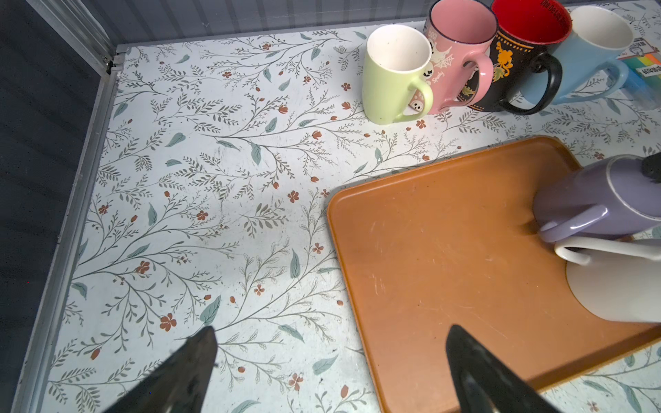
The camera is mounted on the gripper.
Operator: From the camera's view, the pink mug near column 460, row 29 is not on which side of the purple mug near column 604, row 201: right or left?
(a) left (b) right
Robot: b
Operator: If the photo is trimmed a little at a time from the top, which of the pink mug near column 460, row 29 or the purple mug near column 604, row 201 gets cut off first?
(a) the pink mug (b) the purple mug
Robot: a
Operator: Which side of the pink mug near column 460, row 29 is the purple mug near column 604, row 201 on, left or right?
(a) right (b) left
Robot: a
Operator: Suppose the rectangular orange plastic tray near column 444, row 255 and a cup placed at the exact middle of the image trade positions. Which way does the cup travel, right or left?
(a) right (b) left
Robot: a
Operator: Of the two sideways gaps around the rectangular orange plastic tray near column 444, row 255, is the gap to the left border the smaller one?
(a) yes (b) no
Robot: b
